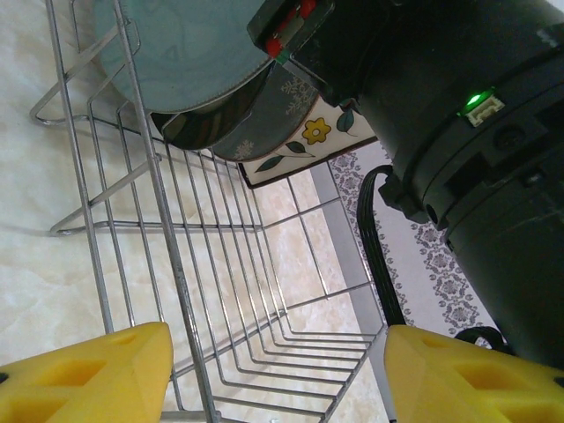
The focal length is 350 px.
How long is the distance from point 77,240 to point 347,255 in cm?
68.5

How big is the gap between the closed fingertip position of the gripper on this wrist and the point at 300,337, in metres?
0.417

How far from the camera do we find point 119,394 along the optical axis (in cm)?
6.5

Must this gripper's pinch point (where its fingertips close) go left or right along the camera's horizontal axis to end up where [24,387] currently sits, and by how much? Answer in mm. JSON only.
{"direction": "left", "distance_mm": 45}

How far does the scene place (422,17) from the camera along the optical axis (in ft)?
0.316

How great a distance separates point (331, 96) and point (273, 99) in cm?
24.2

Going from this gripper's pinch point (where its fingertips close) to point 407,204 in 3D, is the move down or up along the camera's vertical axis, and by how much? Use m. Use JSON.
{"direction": "up", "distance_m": 0.038}

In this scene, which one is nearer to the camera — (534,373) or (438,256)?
(534,373)

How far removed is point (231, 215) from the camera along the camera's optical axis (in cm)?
43.3

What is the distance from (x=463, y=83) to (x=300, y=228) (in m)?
0.556

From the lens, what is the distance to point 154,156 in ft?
0.526

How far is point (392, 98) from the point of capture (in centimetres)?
10.3

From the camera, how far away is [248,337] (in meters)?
0.368

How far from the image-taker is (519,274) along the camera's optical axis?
0.248 feet

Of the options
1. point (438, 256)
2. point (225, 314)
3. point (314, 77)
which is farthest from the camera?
point (438, 256)

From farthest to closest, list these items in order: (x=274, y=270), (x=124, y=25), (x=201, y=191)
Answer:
(x=274, y=270), (x=201, y=191), (x=124, y=25)

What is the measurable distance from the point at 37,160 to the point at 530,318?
0.271m

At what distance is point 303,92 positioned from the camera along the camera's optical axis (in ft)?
1.050

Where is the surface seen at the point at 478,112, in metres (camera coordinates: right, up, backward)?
(0.049, 0.025, -0.083)

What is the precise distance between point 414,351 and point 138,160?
29.8 centimetres

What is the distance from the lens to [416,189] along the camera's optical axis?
0.102 meters

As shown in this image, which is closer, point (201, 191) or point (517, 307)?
point (517, 307)

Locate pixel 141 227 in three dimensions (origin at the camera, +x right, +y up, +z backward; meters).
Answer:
(-0.109, -0.011, -0.279)

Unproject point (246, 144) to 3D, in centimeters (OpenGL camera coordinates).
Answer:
(-3.2, 7.4, -36.7)

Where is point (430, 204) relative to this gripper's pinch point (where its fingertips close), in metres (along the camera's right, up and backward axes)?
(0.043, 0.037, -0.004)

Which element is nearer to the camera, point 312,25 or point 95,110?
point 312,25

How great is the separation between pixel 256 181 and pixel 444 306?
22.16 inches
